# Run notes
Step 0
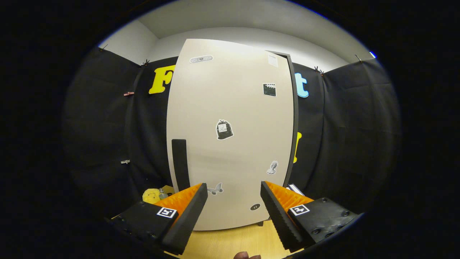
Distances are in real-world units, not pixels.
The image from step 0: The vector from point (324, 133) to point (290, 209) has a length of thirty-nine inches.
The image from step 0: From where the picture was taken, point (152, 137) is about twenty-eight inches away.
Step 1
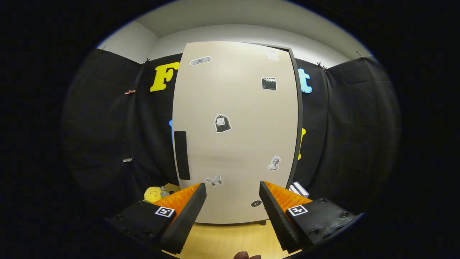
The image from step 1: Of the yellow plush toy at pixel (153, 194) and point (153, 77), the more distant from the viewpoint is point (153, 77).
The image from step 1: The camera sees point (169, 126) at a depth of twenty-nine inches.
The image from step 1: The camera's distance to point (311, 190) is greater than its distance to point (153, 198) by twelve inches.
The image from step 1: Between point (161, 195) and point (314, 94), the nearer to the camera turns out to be point (161, 195).
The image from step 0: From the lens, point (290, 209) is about three inches away.
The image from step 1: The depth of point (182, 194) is four inches.
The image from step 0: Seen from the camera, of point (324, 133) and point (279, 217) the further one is point (324, 133).
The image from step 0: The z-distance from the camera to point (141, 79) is twenty-seven inches.
